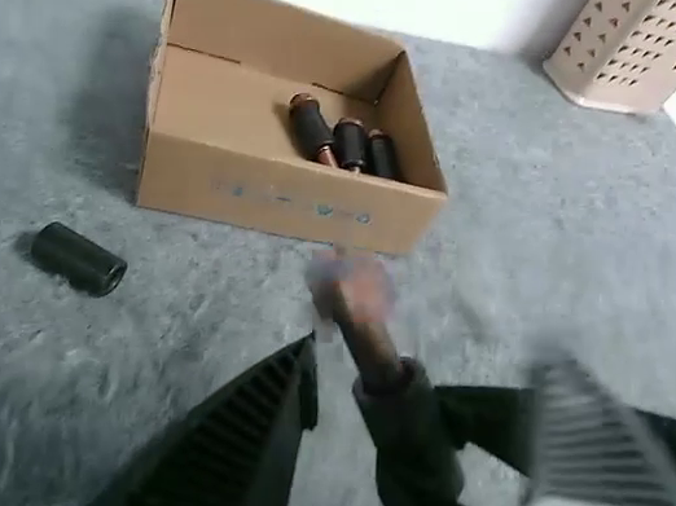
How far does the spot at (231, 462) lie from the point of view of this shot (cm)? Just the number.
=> 9.3
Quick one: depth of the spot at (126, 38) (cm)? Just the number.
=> 37.0
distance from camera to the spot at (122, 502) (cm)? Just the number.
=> 8.2
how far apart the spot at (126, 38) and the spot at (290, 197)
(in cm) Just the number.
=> 17.3
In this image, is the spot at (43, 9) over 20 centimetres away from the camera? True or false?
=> true
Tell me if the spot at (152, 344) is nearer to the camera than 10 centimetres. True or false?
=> false
